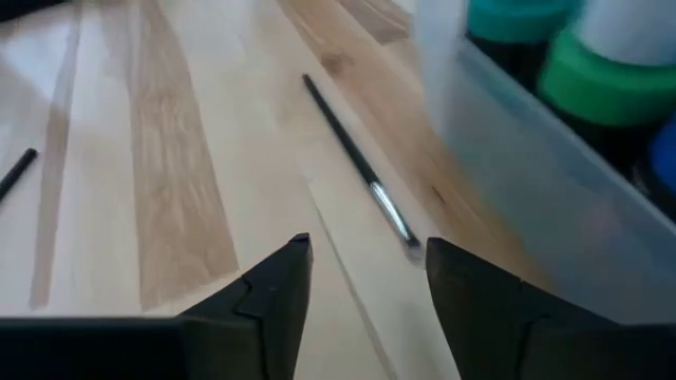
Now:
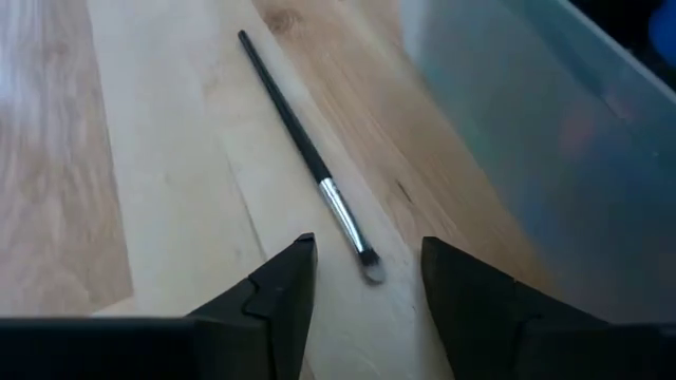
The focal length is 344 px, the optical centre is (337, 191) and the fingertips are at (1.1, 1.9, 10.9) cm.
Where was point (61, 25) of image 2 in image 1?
[169, 76]
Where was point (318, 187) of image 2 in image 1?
[370, 190]
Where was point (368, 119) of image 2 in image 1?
[407, 138]
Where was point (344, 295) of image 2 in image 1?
[393, 269]
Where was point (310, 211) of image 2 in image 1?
[364, 208]
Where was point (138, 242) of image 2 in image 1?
[239, 233]
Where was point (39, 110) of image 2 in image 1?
[159, 141]
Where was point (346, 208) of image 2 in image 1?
[393, 205]
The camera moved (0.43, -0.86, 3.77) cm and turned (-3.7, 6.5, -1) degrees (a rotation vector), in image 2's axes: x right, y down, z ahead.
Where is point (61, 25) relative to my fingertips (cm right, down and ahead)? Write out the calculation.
In image 1: (169, 76)
Lens distortion: small
With the camera's turn undone = (169, 76) rotated by (3.7, -6.5, 1) degrees = (115, 38)
Disparity in x = 115 − 61 = 54 px
Pixels from centre = 115 − 337 = -222 px
Depth = (focal length × move right − pixels from centre × move ahead) ÷ disparity = (344 × 0.43 − (-222) × 3.77) ÷ 54 = (147.92 − (-836.94)) ÷ 54 = 984.86 ÷ 54 = 18.2 cm
Right of the camera ≈ -14.8 cm
Down from the camera ≈ -8.9 cm
From the fingertips = (right, down, depth) − fingertips = (-14.8, -8.9, 18.2) − (1.1, 1.9, 10.9) = (-15.9, -10.8, 7.3) cm
Would the fingertips close on that exact spot? no
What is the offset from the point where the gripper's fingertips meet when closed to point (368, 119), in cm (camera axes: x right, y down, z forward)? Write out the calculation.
In image 1: (407, 138)
Lens distortion: small
With the camera's turn undone = (407, 138) rotated by (3.7, -6.5, 1) degrees = (369, 117)
Disparity in y = 117 − 119 = -2 px, too small to triangulate
Depth ≈ 13.5 cm
Right of the camera = (x − centre x) × depth ÷ focal length = (368 − 337) × 13.5 ÷ 344 = 1.2 cm
Down from the camera = (y − centre y) × depth ÷ focal length = (119 − 191) × 13.5 ÷ 344 = -2.8 cm
From the fingertips = (right, down, depth) − fingertips = (1.2, -2.8, 13.5) − (1.1, 1.9, 10.9) = (0.1, -4.7, 2.6) cm
Would the fingertips close on that exact spot? no
